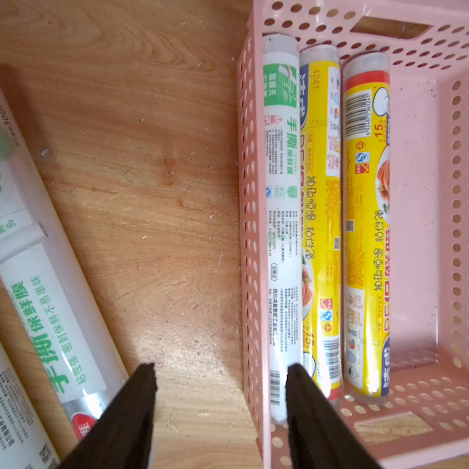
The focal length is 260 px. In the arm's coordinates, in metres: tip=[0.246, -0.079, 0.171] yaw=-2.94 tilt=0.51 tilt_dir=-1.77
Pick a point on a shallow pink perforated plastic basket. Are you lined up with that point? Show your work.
Shallow pink perforated plastic basket: pixel (466, 70)
Spot straight below the gripper: (180, 283)
Error right in the image ≈ 0.287 m
Error up in the image ≈ 0.199 m
Image right, in the arm's axes = (cos(yaw), sin(yaw)) = (cos(-2.94), sin(-2.94)) = (-0.980, -0.200)
Image up, in the arm's axes = (-sin(yaw), cos(yaw)) = (0.200, -0.980)
Move = error right · image right + error up · image up = 0.287 · (-0.980, -0.200) + 0.199 · (0.200, -0.980) = (-0.241, -0.252) m
New position = tip + move = (0.246, -0.079) + (-0.241, -0.252) = (0.005, -0.331) m
Length of the move = √((-0.241)² + (-0.252)²) = 0.349 m
Lined up (within 0.02 m)? 0.349 ≥ 0.02, so no
